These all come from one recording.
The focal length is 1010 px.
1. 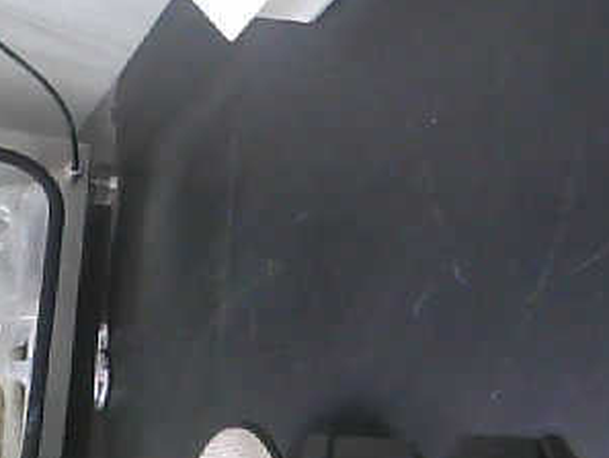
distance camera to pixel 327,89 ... 65.6 centimetres
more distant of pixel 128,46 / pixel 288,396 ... pixel 128,46
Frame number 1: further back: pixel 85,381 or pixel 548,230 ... pixel 85,381
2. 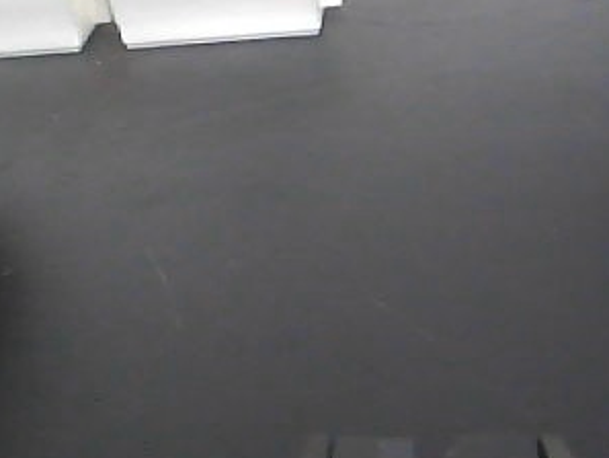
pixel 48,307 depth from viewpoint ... 43.3 centimetres
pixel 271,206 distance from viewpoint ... 48.0 centimetres
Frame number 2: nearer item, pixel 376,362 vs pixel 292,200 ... pixel 376,362
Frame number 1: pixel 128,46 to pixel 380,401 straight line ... 79.3 centimetres
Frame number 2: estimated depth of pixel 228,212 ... 48.1 centimetres
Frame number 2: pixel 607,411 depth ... 32.8 centimetres
